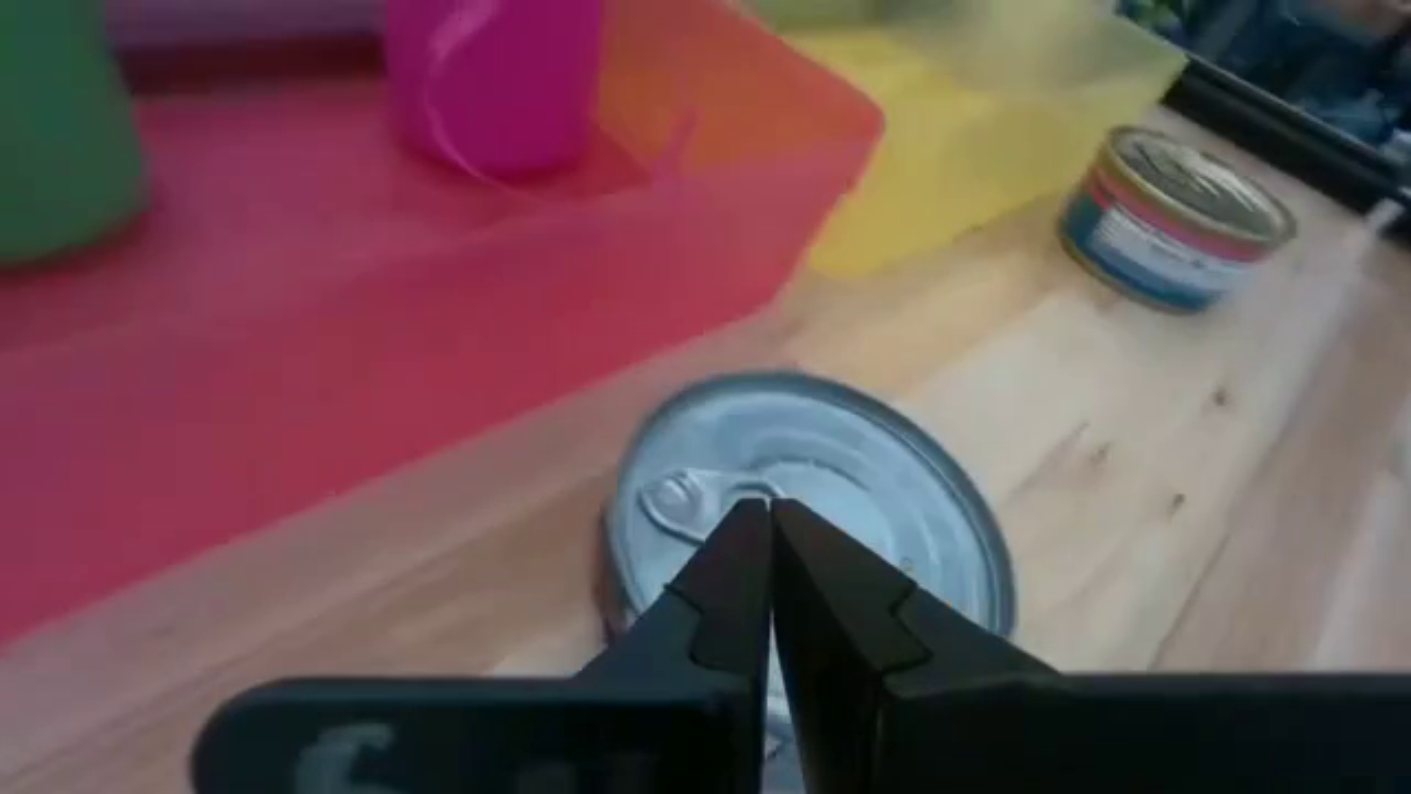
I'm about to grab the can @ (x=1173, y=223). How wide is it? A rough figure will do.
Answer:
Somewhere near 8 centimeters.
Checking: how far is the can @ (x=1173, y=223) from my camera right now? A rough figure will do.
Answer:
It's roughly 29 centimeters from the lens.
